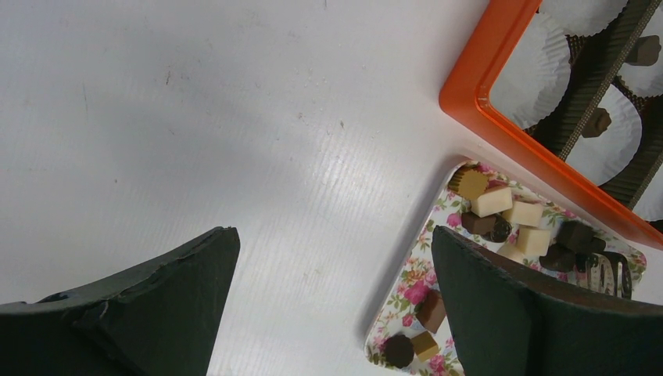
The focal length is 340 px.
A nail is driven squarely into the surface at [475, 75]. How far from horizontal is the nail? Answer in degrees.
5°
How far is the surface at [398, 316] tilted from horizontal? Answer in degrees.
2°
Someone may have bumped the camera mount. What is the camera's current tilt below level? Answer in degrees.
72°
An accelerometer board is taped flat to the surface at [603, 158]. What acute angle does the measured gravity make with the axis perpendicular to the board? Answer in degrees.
24°
